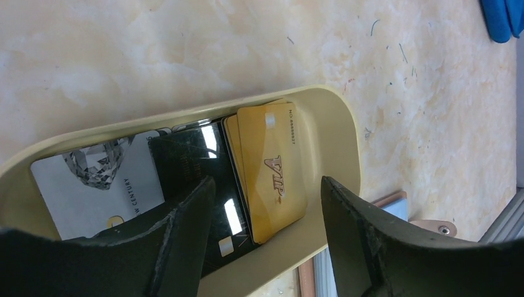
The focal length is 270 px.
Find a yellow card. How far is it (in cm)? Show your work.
Location: (268, 128)
Endpoints: (265, 105), (280, 229)
Apparent span = sqrt((280 - 265)^2 + (229 - 105)^2) = 125 px
Real span ≈ 8.5 cm
Depth = focal length * real span / apparent span = 270 * 8.5 / 125 = 18.4 cm
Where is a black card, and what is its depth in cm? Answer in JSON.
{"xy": [190, 153], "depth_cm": 14.6}
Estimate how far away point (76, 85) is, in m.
0.13
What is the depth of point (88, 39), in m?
0.13
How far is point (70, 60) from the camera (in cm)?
12.4
